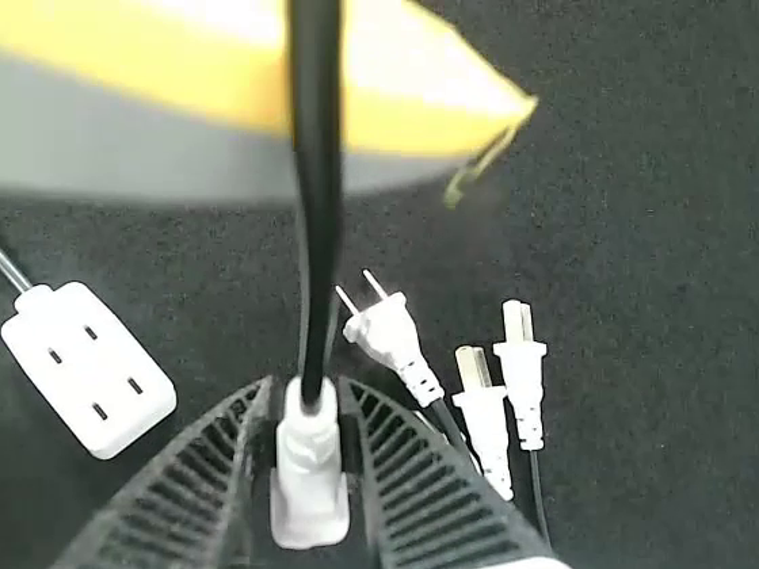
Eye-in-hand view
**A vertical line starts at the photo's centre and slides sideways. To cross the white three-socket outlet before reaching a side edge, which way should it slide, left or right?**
left

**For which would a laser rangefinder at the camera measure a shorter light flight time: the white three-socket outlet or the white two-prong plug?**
the white two-prong plug

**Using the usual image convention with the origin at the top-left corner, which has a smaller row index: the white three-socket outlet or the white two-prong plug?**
the white three-socket outlet

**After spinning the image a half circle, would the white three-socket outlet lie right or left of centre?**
right

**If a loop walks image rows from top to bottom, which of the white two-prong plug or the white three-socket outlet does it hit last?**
the white two-prong plug

